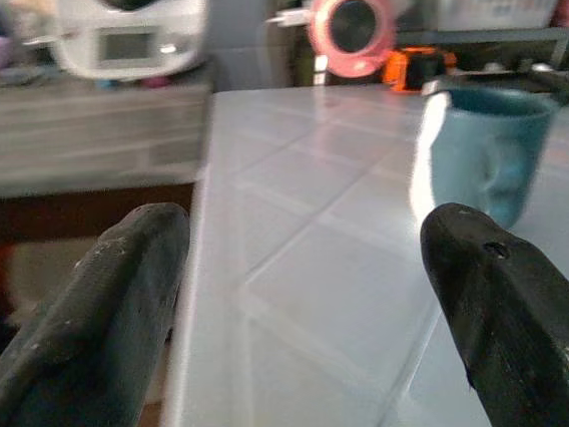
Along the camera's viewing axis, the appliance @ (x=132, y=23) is 728mm out.
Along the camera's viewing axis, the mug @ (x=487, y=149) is 236mm out.
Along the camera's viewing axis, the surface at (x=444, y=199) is 264mm out.
